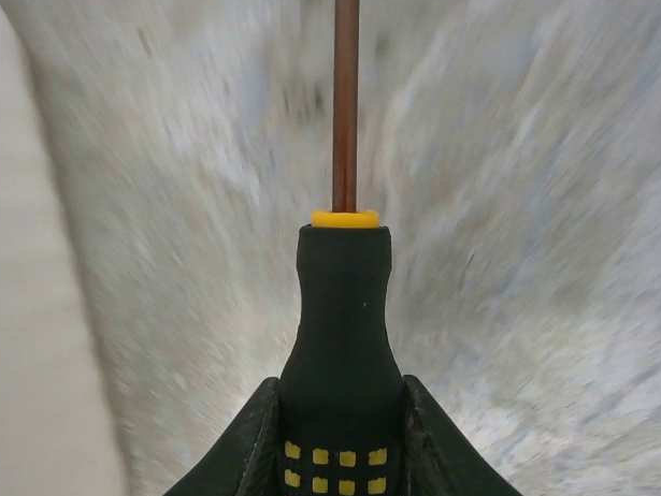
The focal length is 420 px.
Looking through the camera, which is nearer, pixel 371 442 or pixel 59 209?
pixel 371 442

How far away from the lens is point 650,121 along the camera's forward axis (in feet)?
0.345

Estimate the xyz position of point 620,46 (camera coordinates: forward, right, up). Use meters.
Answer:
(0.104, 0.073, 0.051)

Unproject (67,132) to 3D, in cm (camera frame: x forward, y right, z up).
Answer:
(14.1, -8.9, 3.9)

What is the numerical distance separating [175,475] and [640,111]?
0.607 ft

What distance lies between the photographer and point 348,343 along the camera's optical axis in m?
0.076

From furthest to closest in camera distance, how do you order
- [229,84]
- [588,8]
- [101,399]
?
[101,399] → [229,84] → [588,8]

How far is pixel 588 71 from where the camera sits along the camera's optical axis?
0.106m

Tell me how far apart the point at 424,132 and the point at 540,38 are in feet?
0.122

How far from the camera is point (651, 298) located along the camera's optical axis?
0.111 meters

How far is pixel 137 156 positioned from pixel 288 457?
113mm

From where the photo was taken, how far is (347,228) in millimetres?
78

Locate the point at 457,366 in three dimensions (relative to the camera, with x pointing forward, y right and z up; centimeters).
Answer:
(12.5, 3.8, -3.5)

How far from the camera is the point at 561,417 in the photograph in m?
0.121

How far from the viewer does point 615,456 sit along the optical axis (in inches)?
4.69

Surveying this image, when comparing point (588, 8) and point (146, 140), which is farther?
point (146, 140)

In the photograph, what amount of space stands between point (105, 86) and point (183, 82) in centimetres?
2.8

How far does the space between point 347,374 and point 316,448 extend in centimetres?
1.3

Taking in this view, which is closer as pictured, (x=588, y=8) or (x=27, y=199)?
(x=588, y=8)

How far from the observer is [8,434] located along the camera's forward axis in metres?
0.162

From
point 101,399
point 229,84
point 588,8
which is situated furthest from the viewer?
point 101,399

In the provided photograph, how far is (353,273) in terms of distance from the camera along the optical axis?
0.076 metres

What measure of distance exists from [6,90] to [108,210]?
0.169 ft
